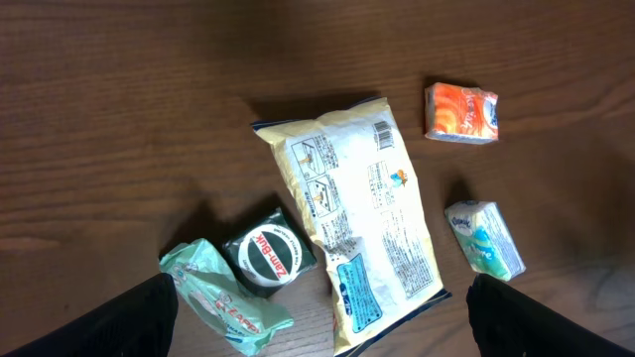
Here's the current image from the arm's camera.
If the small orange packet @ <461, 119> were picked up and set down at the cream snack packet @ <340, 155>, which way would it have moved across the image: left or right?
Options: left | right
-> left
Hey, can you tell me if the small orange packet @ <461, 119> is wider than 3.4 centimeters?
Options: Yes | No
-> Yes
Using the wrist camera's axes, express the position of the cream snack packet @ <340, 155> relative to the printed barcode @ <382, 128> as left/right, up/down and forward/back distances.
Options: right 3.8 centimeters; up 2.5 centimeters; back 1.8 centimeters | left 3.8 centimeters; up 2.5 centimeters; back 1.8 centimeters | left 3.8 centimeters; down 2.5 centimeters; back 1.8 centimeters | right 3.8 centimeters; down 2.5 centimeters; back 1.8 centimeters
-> left 3.8 centimeters; down 2.5 centimeters; back 1.8 centimeters
